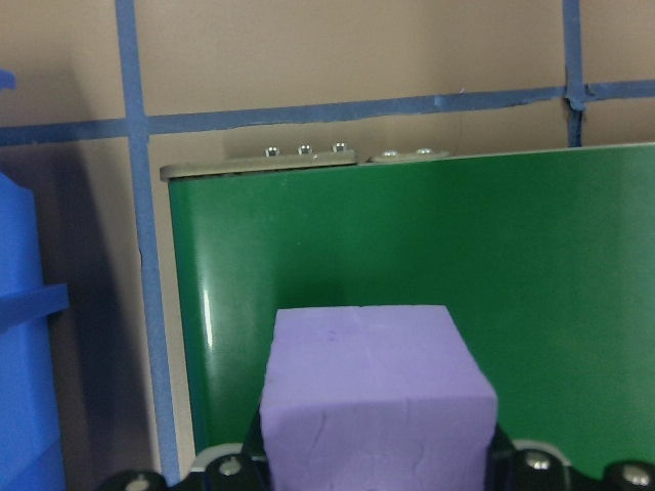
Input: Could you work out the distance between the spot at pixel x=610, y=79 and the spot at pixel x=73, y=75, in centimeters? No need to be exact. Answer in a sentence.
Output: I get 30 cm.
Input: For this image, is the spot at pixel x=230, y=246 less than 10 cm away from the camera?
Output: no
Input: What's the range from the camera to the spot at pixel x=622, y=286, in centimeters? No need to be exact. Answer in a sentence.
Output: It's roughly 20 cm from the lens.
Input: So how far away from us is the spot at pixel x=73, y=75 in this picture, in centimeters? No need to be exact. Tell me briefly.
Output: 25 cm.
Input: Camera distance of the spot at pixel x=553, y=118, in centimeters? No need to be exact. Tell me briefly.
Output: Depth: 27 cm.
